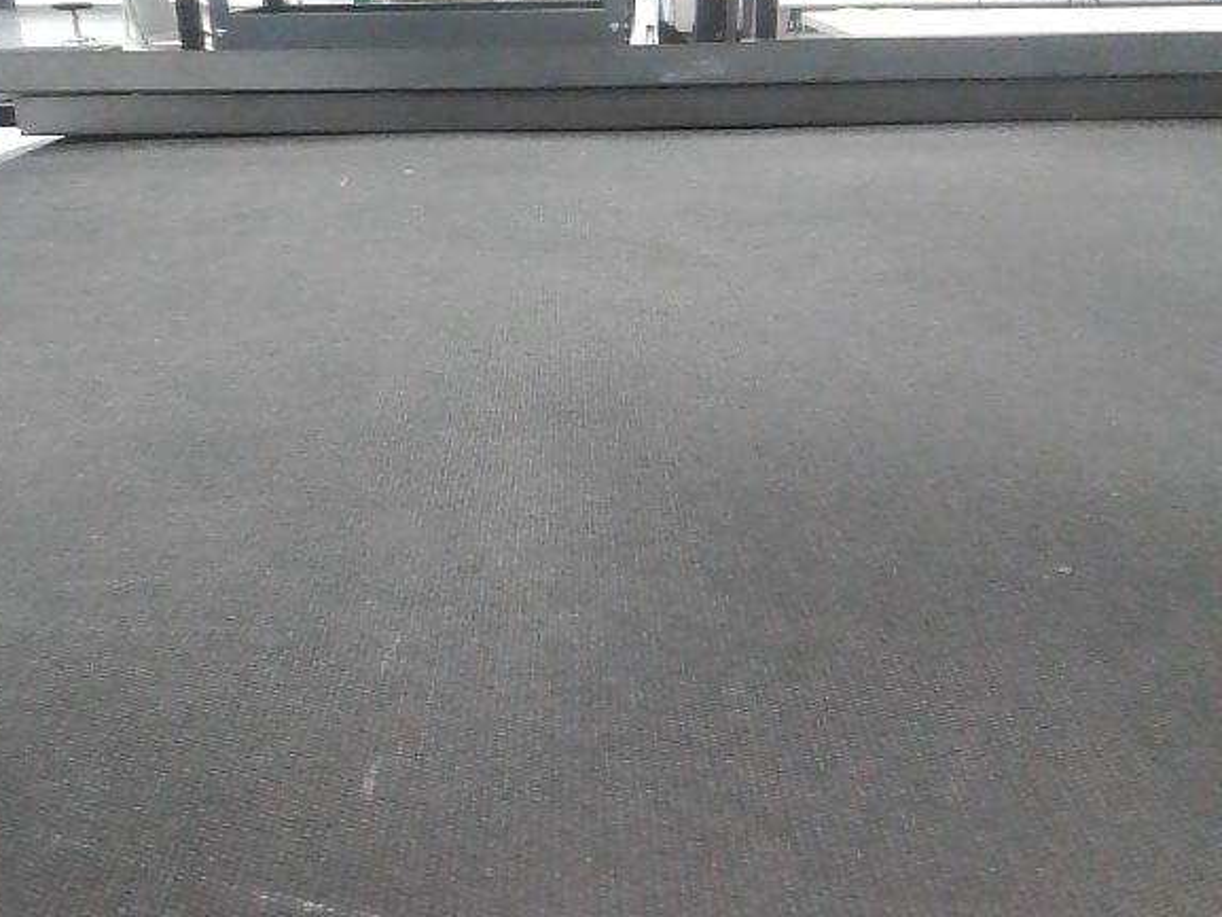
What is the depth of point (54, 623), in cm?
31.1
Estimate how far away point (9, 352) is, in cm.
52.2
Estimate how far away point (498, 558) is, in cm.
34.3
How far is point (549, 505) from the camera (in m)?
0.373
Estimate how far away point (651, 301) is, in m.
0.578
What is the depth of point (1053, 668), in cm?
28.4
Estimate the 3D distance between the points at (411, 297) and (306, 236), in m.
0.157
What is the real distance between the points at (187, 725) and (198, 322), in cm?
32.4
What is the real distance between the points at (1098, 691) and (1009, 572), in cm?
5.6
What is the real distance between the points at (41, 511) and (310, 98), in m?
0.738
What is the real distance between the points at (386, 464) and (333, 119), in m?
0.721
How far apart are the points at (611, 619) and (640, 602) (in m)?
0.012
